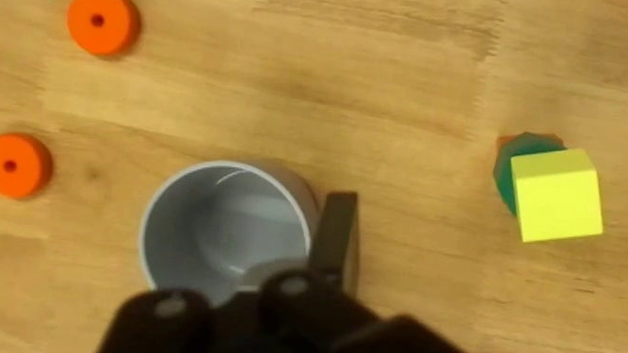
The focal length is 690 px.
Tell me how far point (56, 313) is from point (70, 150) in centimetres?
9.9

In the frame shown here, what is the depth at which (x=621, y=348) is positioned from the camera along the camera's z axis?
1.247 feet

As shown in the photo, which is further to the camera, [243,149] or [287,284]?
[243,149]

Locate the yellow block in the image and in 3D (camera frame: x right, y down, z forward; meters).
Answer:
(556, 201), at (0.102, 0.011, 0.280)

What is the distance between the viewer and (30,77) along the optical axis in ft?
1.364

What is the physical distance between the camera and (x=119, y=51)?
0.396m

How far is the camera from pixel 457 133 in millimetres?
376

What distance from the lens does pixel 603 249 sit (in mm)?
373

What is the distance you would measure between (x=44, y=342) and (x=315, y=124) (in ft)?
0.690

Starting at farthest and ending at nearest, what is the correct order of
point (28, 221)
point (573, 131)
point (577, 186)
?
point (28, 221) > point (573, 131) > point (577, 186)

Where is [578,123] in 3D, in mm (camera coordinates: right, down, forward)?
(145, -29, 363)

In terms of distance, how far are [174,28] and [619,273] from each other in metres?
0.285

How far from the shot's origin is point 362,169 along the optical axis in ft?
1.279

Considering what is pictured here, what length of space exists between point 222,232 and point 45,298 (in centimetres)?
11.6

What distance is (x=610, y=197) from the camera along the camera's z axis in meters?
0.367

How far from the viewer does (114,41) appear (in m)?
0.392

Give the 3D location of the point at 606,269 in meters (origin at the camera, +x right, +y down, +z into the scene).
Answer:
(0.165, 0.053, 0.374)

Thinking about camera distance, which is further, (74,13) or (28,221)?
(28,221)
